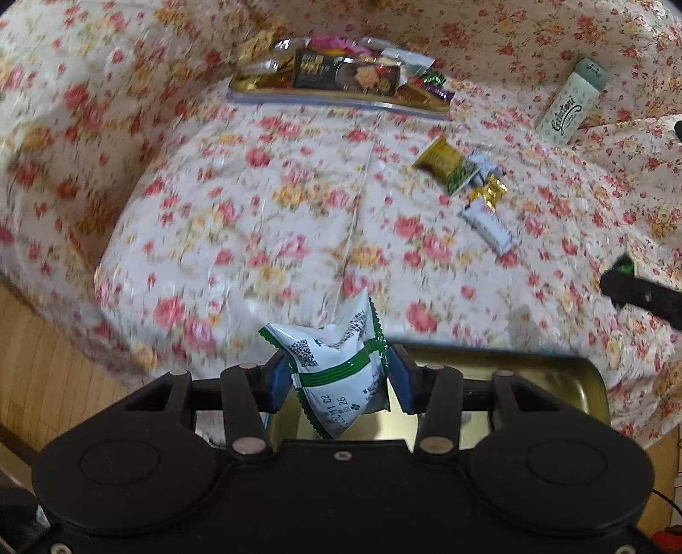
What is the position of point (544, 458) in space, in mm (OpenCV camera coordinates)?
(41, 37, 48)

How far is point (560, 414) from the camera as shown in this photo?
0.060 metres

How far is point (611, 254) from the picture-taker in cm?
32.5

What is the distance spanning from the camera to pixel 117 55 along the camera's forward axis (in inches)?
7.72

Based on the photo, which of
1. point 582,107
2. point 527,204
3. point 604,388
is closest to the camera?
point 604,388

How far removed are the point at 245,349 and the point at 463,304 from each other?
0.184 m

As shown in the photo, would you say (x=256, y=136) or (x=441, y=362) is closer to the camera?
(x=441, y=362)

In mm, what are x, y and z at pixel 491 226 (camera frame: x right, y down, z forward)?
(150, -52, 297)

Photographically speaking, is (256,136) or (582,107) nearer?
(256,136)

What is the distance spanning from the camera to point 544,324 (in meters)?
0.260

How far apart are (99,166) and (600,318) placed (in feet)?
1.900

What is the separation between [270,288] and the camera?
0.791 feet

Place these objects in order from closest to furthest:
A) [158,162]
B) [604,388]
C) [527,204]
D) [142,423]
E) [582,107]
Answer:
[142,423]
[604,388]
[158,162]
[527,204]
[582,107]

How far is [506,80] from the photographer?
45.9 centimetres

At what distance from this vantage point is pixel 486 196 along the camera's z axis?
317mm

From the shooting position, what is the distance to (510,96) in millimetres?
480

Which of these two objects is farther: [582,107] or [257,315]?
[582,107]

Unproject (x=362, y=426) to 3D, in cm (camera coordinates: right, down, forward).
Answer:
(1.3, 11.1, 21.9)

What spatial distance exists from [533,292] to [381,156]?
0.732 ft

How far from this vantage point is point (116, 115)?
237 millimetres

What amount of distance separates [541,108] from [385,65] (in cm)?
35.4

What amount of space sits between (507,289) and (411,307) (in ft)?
0.345
